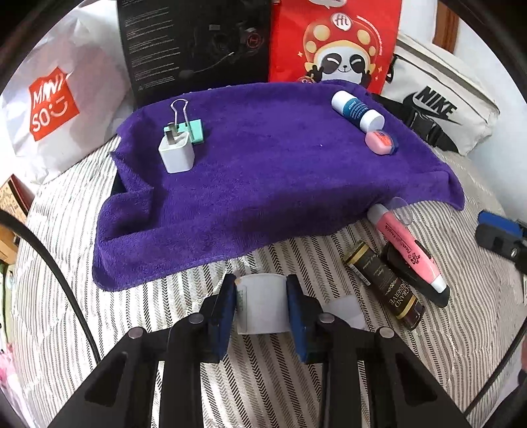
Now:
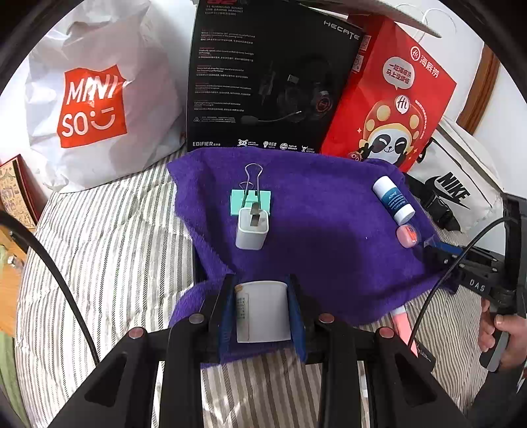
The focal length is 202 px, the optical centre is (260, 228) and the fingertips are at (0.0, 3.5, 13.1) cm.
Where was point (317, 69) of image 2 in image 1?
[235, 12]
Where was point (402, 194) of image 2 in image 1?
[363, 103]
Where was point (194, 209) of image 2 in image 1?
[124, 147]
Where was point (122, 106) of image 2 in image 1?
[69, 92]
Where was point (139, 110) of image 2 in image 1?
[86, 92]
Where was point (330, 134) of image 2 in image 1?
[273, 66]
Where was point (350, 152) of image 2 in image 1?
[299, 78]
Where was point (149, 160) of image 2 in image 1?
[107, 133]
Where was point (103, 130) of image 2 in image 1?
[61, 116]
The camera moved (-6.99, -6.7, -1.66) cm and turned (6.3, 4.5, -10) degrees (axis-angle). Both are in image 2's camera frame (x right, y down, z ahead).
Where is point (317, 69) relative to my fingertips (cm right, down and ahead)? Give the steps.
In image 1: (235, 12)
Lens distortion: too large to triangulate
Depth ≈ 19.3 cm
Right of the camera ≈ 7.3 cm
Down from the camera ≈ -20.4 cm
Offset = (right, down, depth) - fingertips = (7.3, -20.4, 19.3) - (0.0, 3.5, 13.1) = (7.3, -23.9, 6.2) cm
Is that point where the fingertips would close? no
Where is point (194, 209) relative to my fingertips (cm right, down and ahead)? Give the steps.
In image 1: (124, 147)
Lens distortion: too large to triangulate
Depth ≈ 16.2 cm
Right of the camera ≈ -5.5 cm
Down from the camera ≈ -1.5 cm
Offset = (right, down, depth) - fingertips = (-5.5, -1.5, 16.2) - (0.0, 3.5, 13.1) = (-5.5, -5.0, 3.1) cm
Is that point where the fingertips would close? no
